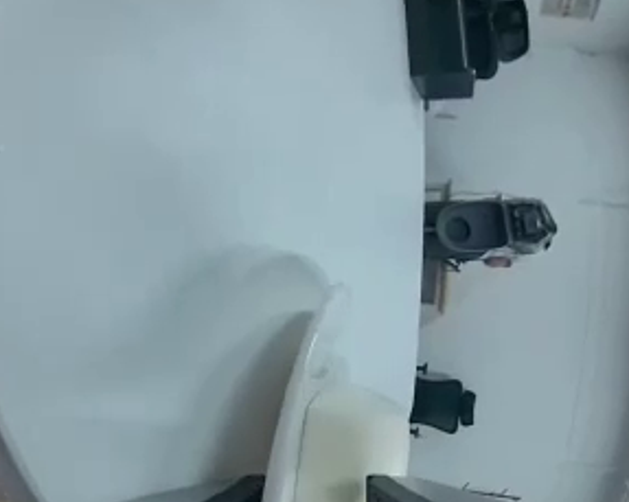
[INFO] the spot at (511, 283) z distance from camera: 2.83 m
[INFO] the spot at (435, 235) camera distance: 1.94 m
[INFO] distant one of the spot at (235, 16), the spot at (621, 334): the spot at (621, 334)
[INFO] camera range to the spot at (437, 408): 2.68 m
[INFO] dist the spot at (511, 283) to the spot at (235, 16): 3.33 m
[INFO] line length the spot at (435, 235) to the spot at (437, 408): 1.75 m
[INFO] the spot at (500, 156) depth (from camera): 3.04 m
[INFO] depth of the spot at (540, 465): 2.38 m
